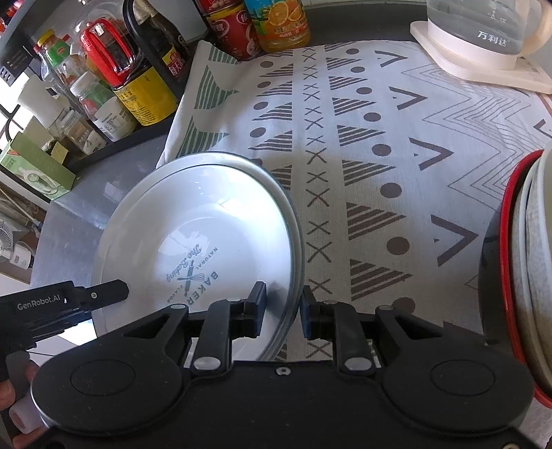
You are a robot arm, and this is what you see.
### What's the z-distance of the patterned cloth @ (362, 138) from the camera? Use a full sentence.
Looking through the camera, the patterned cloth @ (362, 138) is about 22.2cm away.

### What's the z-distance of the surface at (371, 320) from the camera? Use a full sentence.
Looking through the camera, the surface at (371, 320) is about 8.4cm away.

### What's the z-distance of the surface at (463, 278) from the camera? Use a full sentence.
Looking through the camera, the surface at (463, 278) is about 15.5cm away.

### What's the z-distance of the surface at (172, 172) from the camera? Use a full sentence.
Looking through the camera, the surface at (172, 172) is about 18.6cm away.

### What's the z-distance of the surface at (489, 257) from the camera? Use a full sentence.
Looking through the camera, the surface at (489, 257) is about 10.6cm away.

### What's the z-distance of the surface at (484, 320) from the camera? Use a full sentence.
Looking through the camera, the surface at (484, 320) is about 10.7cm away.

